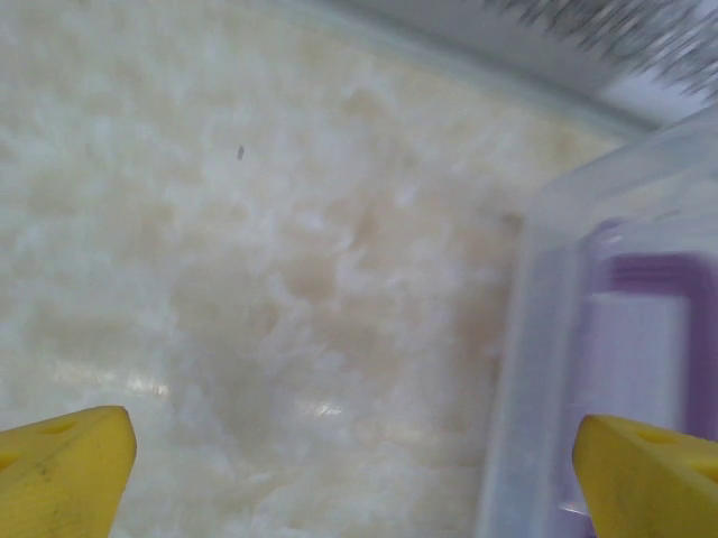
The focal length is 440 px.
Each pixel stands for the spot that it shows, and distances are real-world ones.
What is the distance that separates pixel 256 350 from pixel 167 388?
0.059m

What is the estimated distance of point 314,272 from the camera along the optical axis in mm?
314

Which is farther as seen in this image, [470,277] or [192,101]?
[470,277]

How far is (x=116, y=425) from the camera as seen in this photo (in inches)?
3.46

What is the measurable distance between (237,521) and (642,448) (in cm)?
26.5

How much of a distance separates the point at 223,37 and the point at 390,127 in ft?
0.463

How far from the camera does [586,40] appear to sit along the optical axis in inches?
14.56

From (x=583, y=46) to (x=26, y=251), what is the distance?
0.451 metres

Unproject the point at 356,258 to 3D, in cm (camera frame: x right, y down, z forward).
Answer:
(0.3, -1.1, 32.4)

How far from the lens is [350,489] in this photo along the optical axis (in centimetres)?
29.7

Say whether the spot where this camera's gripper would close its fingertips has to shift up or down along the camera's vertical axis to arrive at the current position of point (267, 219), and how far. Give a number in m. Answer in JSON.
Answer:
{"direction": "up", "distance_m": 0.072}

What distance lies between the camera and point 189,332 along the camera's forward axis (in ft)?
0.933

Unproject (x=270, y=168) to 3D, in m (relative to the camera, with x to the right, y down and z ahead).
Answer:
(-0.058, -0.075, 0.318)

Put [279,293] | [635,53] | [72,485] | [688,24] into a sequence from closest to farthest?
[72,485], [279,293], [688,24], [635,53]

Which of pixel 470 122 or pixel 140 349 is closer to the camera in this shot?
pixel 140 349

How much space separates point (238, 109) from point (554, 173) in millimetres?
273

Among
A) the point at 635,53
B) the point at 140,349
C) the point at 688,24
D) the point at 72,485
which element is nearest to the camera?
the point at 72,485

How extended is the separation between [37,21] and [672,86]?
0.516 metres

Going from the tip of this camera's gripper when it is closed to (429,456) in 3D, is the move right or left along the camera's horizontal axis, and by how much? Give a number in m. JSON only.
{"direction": "right", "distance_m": 0.055}

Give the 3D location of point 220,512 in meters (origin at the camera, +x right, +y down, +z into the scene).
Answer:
(-0.082, 0.149, 0.272)

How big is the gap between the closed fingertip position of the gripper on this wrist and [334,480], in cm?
22.7

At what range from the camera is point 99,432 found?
0.271 feet

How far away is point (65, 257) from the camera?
272 mm

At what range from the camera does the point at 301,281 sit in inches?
12.22

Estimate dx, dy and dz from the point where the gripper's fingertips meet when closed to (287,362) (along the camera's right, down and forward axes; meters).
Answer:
(-0.044, 0.027, 0.205)

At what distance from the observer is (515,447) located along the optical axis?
0.319 meters
